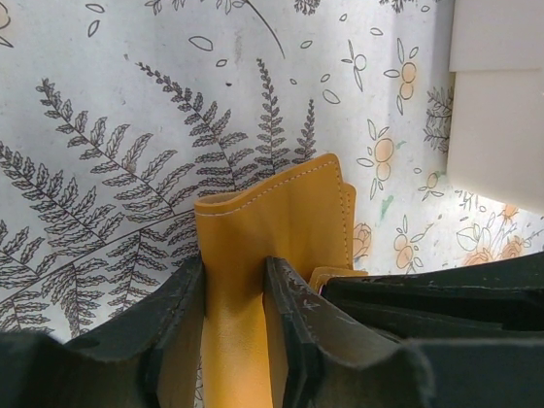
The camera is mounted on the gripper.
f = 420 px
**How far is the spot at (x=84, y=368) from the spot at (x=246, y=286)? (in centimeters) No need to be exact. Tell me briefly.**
Somewhere around 10 cm.

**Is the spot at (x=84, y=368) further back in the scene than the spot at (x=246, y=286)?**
No

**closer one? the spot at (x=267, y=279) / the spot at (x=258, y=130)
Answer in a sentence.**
The spot at (x=267, y=279) is in front.

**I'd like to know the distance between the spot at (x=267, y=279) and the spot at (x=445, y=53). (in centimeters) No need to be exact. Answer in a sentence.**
It comes to 15 cm.

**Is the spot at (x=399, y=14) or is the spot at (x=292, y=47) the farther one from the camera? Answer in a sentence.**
The spot at (x=399, y=14) is further away.

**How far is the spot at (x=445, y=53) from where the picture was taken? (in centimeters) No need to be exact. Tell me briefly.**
21 cm.

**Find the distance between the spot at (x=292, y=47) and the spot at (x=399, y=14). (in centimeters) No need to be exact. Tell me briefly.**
About 6 cm, straight-line.

